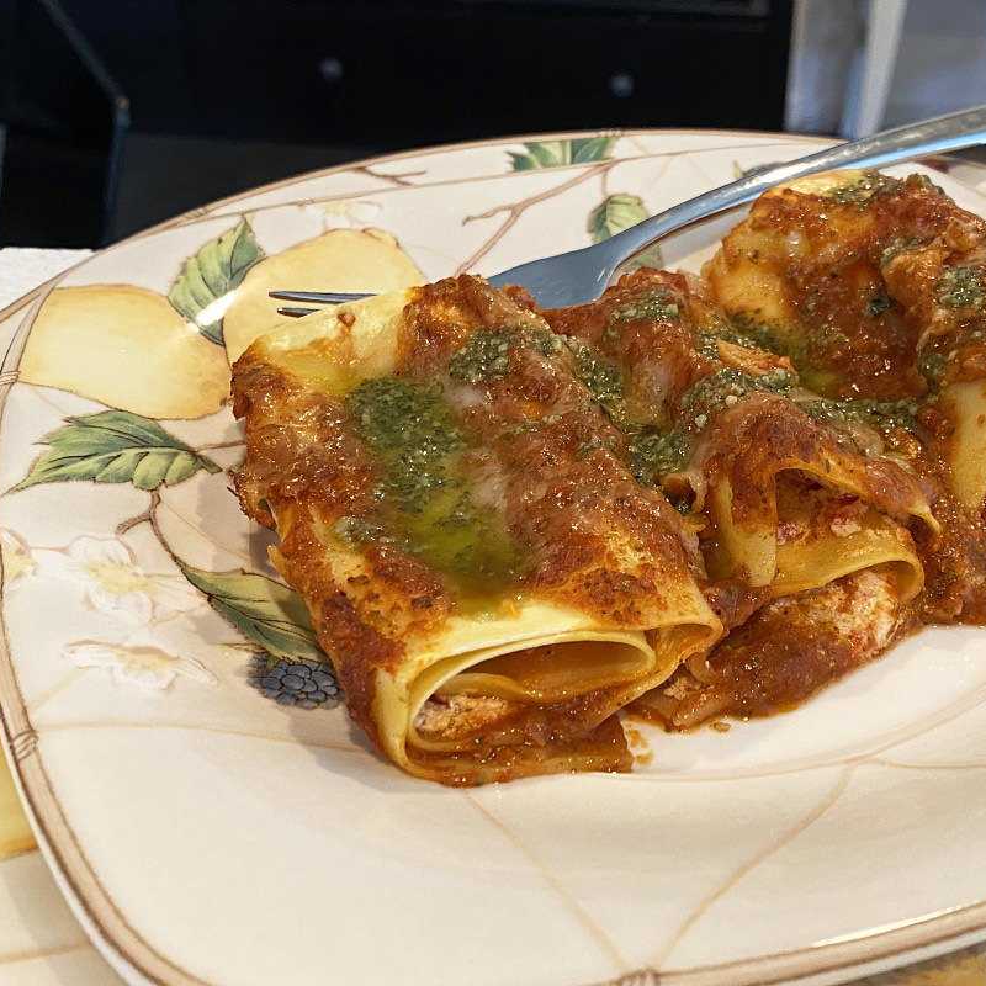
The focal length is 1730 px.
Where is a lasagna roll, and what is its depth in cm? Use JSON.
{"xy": [465, 531], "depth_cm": 28.0}
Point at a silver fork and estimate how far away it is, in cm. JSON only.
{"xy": [851, 154], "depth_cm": 40.7}
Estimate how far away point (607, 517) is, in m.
0.28
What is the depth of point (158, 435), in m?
0.32
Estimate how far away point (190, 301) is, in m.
0.35
